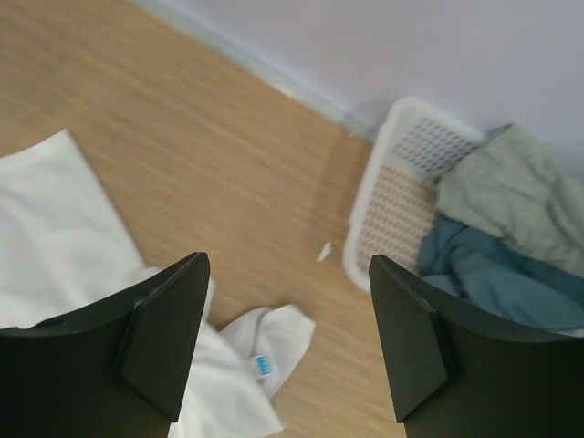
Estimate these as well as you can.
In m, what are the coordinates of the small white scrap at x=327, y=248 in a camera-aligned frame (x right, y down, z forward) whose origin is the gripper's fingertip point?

(0.049, 0.023, 0.339)

